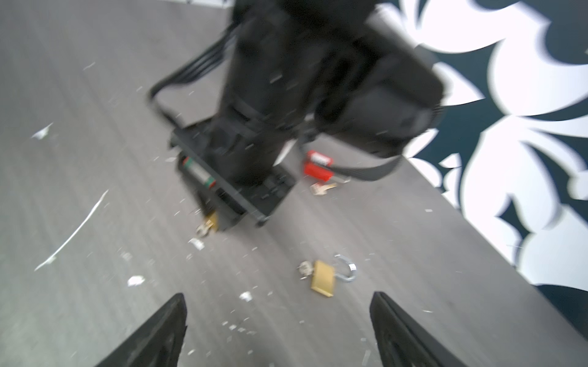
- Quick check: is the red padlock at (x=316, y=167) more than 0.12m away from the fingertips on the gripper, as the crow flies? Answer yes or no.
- yes
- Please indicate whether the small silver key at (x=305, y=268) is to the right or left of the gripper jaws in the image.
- right
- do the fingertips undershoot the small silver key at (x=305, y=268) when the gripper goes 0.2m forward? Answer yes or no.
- no
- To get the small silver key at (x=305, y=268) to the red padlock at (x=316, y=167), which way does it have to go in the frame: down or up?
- up
